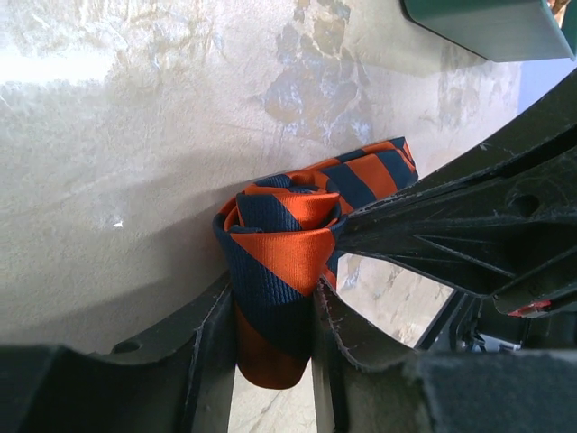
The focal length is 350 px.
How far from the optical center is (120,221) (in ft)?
0.396

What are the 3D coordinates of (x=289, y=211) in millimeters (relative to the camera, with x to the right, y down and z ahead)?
(-2, -3, 117)

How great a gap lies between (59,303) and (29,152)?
0.047 meters

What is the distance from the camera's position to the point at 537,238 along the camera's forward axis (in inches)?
5.48

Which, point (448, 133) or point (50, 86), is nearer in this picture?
point (50, 86)

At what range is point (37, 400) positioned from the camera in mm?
31

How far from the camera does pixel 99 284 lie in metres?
0.118

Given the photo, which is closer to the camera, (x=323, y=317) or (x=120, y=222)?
(x=323, y=317)

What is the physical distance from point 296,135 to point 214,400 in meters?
0.133

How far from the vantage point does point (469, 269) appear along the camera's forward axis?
0.163 metres

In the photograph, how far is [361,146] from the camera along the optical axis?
0.765ft

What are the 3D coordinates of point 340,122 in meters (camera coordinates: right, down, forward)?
(0.028, -0.058, 0.212)

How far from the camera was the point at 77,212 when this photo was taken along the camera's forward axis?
0.110 m

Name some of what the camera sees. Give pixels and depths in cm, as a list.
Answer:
- roll (279,256): 10.9 cm

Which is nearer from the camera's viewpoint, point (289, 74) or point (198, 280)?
point (198, 280)

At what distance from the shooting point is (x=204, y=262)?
0.150 m

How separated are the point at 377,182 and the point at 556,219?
0.372 feet

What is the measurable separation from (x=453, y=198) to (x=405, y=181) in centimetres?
11.4
